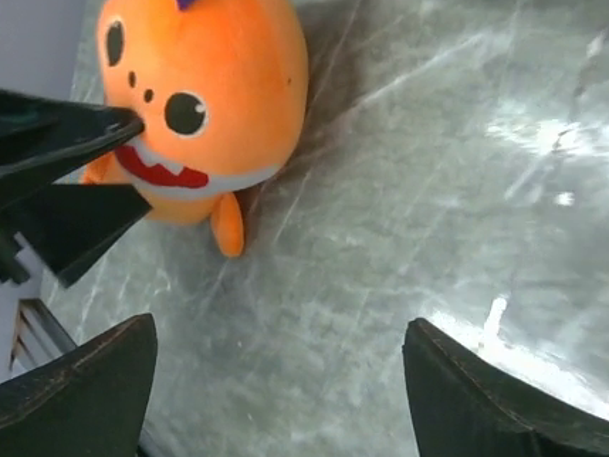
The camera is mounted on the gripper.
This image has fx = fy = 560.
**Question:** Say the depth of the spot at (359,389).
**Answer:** Looks like 10.7 inches.

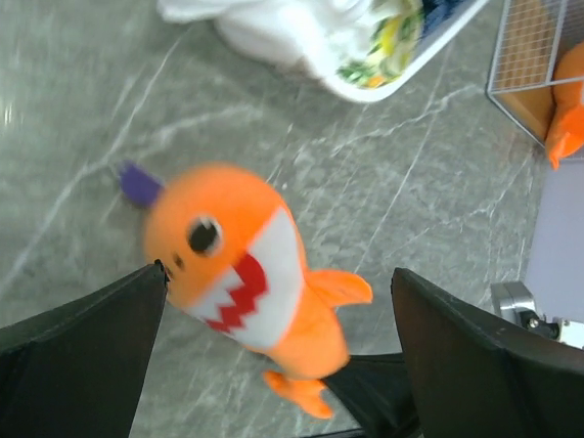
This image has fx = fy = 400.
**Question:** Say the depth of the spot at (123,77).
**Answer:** Looks like 11.4 inches.

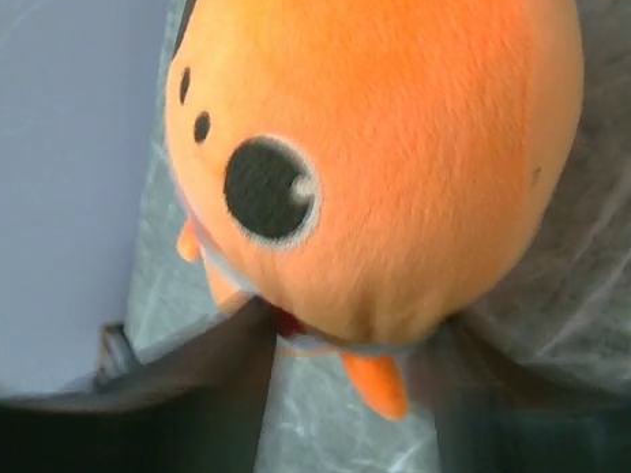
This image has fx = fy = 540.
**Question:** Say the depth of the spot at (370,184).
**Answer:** Looks like 3.6 inches.

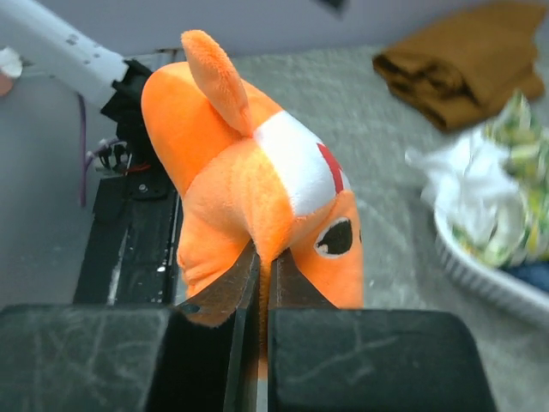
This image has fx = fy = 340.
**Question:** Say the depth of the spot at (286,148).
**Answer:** Looks like 5.4 inches.

